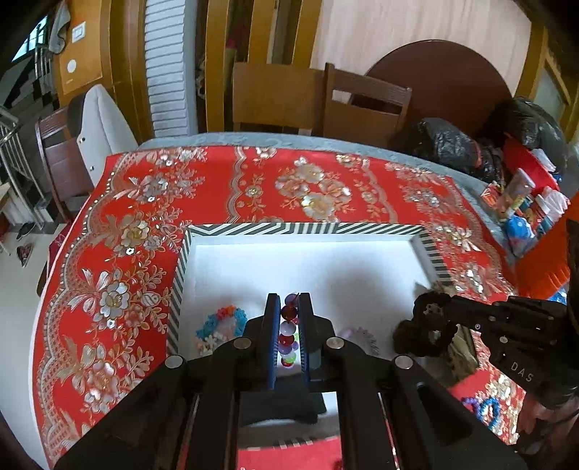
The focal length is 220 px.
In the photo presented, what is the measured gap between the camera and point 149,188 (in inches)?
12.85

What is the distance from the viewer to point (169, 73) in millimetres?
629

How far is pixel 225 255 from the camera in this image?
26.2 centimetres

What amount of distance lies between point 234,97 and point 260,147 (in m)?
0.550

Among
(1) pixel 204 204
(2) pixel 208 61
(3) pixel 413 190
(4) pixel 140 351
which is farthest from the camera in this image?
(2) pixel 208 61

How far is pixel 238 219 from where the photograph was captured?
30.7 centimetres

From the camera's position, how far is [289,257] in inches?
10.70

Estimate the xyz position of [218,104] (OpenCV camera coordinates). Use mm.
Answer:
(-312, -604, 799)

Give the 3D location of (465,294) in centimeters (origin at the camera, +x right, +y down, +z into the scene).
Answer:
(28.9, 8.6, 27.4)

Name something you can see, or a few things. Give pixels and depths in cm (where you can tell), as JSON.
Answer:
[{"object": "blue bead bracelet", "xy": [486, 410]}, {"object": "red bin", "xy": [526, 161]}, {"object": "multicoloured bead bracelet", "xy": [287, 331]}, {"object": "scrunchie", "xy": [423, 329], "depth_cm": 21.2}]

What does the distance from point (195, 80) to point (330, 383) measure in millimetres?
1193

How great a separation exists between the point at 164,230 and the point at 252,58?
80.3cm

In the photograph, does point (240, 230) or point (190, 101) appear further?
point (190, 101)

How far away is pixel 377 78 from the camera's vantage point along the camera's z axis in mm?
778

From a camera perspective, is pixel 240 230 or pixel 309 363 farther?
pixel 240 230

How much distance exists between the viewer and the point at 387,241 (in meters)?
0.312

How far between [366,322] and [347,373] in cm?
19.4

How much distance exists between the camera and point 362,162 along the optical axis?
1.474 feet
